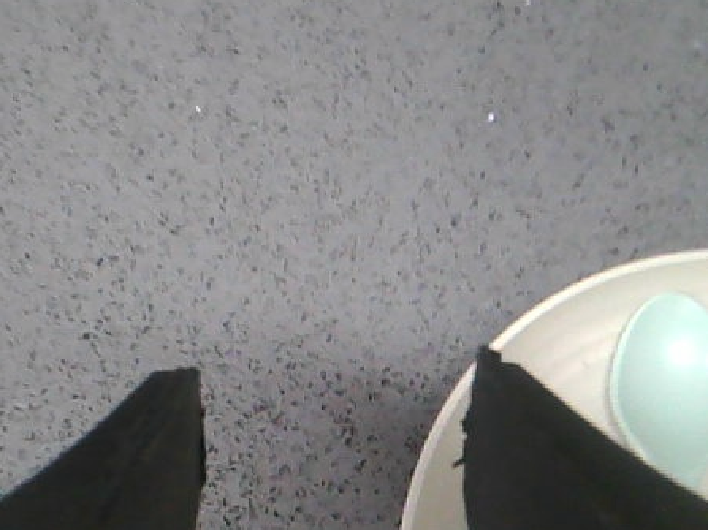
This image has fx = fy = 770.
Give me the depth of the surface at 526,374. (Unit: inches) 4.4 in
Check whether the distance from the camera to the surface at 15,163 exceeds 25 in. Answer yes or no. No
Find which of the surface at 616,241 and the surface at 167,78 lies farther from the camera. The surface at 167,78
Need depth of the surface at 94,10 from the camera. (Unit: inches) 13.0 in
Tell me the distance between the camera and the surface at 480,391. (Unit: inches) 4.5 in
Report the depth value at the surface at 200,147. (Unit: inches) 11.6 in
